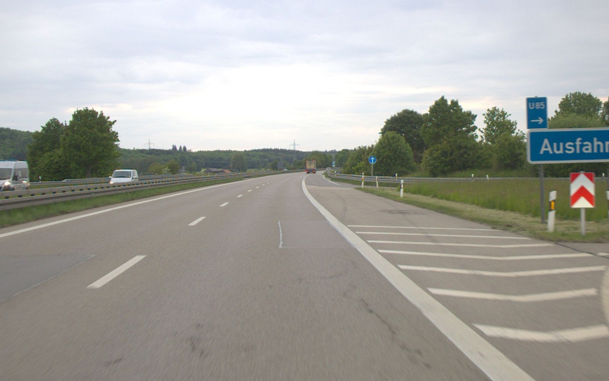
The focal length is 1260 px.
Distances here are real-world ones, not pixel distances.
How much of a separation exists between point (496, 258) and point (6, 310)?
995cm

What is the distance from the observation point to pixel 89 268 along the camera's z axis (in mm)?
18482

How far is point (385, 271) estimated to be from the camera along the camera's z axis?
1833cm

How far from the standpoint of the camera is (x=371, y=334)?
1157cm

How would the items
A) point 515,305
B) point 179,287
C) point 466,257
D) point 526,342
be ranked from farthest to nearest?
point 466,257 > point 179,287 > point 515,305 > point 526,342

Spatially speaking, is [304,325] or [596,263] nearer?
[304,325]

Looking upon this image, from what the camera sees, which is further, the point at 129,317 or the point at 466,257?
the point at 466,257

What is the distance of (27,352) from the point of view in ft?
33.6

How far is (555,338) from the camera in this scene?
11.3 m

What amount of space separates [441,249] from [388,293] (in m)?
8.34

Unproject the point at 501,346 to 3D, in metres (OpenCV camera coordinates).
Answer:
(1.68, 1.32, 10.75)

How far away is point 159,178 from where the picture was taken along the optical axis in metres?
76.2

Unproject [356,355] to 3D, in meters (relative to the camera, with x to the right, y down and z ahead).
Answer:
(0.42, 1.33, 10.23)

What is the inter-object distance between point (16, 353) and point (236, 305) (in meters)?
3.95

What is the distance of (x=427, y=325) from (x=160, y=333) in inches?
102

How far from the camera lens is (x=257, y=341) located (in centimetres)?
1097

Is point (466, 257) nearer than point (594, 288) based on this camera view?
No

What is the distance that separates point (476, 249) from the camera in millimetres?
23291

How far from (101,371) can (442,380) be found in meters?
2.53

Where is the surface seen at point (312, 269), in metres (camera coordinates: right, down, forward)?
(0.12, 1.17, 18.73)

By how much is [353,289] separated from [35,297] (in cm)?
388

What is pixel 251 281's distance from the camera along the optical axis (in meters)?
16.8

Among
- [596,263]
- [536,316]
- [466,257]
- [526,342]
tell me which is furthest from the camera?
[466,257]
